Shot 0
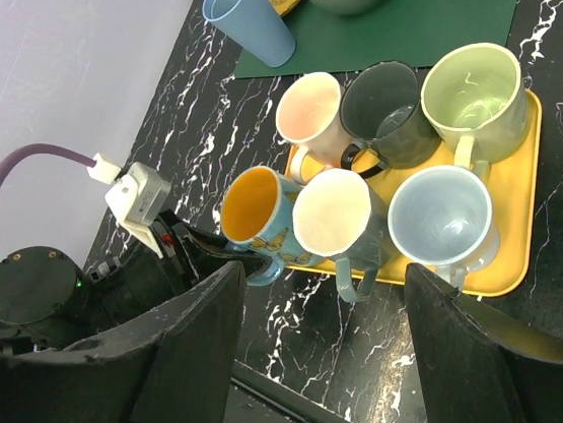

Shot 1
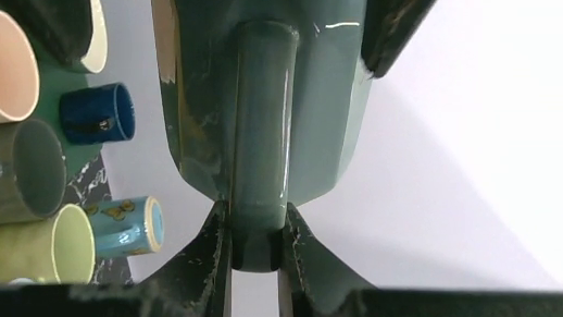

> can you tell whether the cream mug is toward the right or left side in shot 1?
left
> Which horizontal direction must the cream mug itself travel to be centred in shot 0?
left
